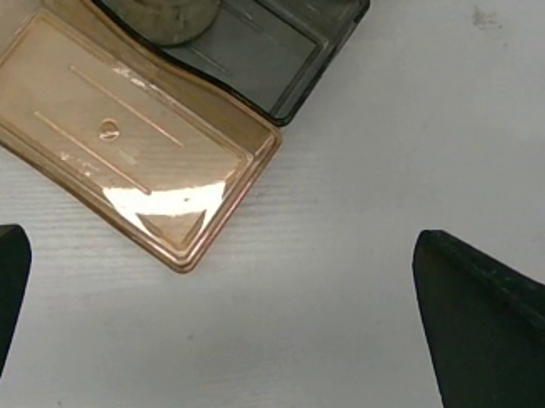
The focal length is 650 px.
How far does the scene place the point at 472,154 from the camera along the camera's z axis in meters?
0.379

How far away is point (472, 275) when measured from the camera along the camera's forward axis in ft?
0.376

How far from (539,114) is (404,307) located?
0.140 metres

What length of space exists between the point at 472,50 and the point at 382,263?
13.8cm

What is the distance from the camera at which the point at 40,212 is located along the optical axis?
0.345m

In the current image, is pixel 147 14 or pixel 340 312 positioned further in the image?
pixel 340 312

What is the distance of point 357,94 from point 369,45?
30mm

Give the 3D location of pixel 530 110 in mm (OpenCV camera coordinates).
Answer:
(152, -55, 387)

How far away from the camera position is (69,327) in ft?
1.122

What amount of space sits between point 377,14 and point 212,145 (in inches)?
4.94

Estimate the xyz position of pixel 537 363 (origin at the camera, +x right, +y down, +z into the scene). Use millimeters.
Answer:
(35, 21, 90)

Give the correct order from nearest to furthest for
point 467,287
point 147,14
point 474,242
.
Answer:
point 467,287, point 147,14, point 474,242

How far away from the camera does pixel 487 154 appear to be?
1.249 feet

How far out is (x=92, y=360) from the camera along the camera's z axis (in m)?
0.342

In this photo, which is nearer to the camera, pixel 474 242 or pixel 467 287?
pixel 467 287

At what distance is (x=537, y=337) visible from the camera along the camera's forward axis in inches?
3.51

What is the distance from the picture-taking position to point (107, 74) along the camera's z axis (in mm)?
354

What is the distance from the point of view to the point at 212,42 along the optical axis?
0.357 m

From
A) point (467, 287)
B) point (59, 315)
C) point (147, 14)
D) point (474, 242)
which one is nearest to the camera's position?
point (467, 287)

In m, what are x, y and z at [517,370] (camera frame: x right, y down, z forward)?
(0.035, 0.024, 0.097)

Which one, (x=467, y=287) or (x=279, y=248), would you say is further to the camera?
(x=279, y=248)

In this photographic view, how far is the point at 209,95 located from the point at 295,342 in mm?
141
